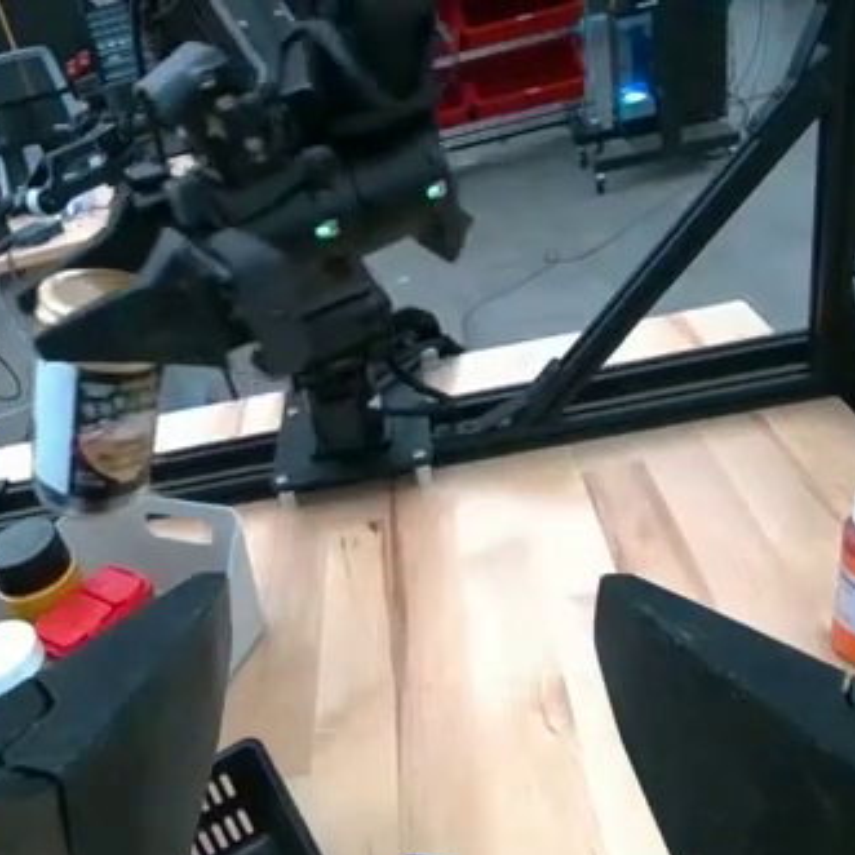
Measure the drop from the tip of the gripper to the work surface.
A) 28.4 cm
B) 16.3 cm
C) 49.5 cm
A
